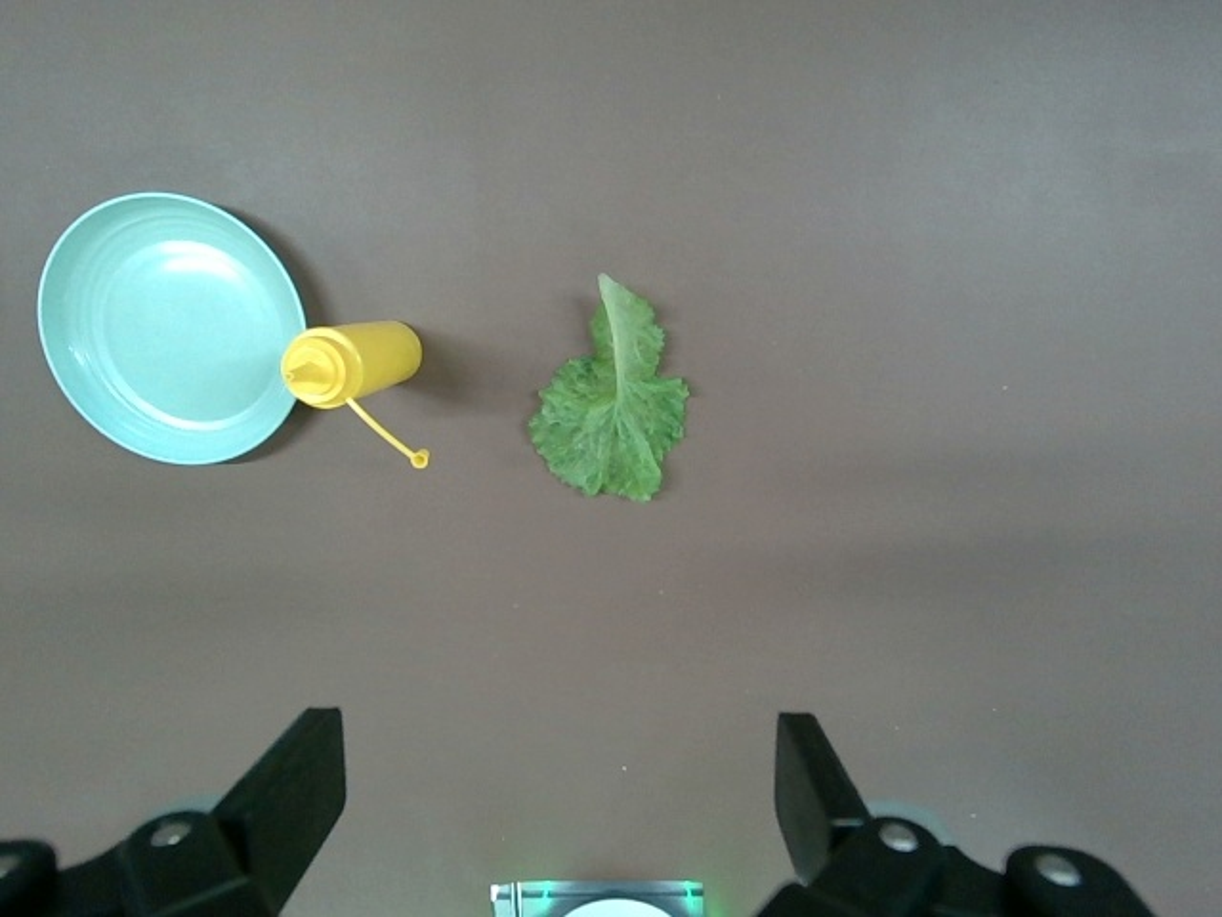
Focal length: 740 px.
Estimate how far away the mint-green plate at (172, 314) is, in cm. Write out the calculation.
Real size: about 19.9 cm
Edges: (149, 457), (189, 199)
Size in pixels = sqrt((189 - 149)^2 + (457 - 199)^2) = 261 px
Distance = focal length * real size / size in pixels = 740 * 19.9 / 261 = 56.4 cm
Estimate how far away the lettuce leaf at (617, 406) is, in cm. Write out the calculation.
Real size: about 14.1 cm
Edges: (576, 488), (658, 326)
Size in pixels = sqrt((658 - 576)^2 + (488 - 326)^2) = 182 px
Distance = focal length * real size / size in pixels = 740 * 14.1 / 182 = 57.3 cm
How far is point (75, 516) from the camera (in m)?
0.60
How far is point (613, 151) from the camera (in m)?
0.54
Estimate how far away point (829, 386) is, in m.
0.57
